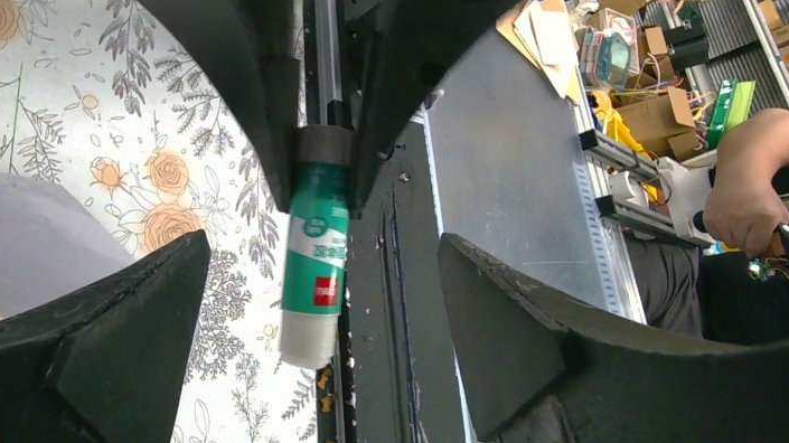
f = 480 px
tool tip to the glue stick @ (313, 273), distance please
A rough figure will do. approx. 1cm
